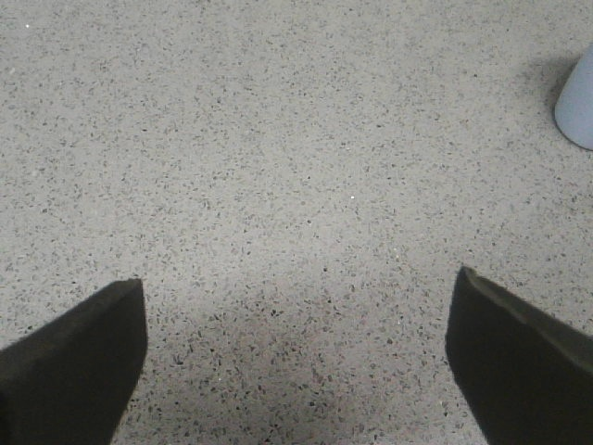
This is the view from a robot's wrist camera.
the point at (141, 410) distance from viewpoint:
234 mm
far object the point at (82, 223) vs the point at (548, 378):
the point at (82, 223)
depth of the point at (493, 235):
297 mm
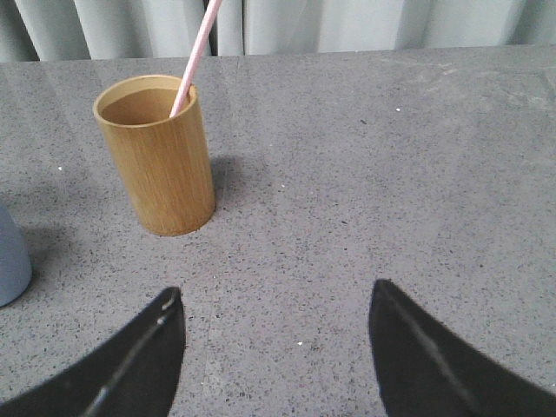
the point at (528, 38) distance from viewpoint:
698 mm
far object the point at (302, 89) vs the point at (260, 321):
the point at (302, 89)
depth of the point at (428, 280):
371 mm
